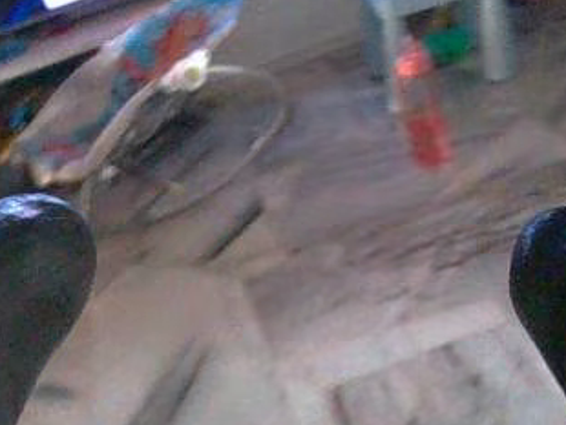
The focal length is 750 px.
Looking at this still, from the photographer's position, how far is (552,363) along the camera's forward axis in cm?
9.9

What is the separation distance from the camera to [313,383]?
1.173 meters

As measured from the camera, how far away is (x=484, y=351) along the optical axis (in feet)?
3.730

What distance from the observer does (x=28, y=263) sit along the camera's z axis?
84 mm

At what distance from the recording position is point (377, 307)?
1274 millimetres

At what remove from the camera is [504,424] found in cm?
102.7

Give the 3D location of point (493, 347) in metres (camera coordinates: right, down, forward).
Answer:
(0.313, 0.201, 1.139)

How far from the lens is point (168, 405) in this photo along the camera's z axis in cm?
121.1

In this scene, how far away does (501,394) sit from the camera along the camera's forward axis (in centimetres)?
106.6

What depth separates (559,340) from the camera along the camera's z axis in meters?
0.095

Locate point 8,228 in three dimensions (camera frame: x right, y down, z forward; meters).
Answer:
(-0.031, 0.002, 0.082)
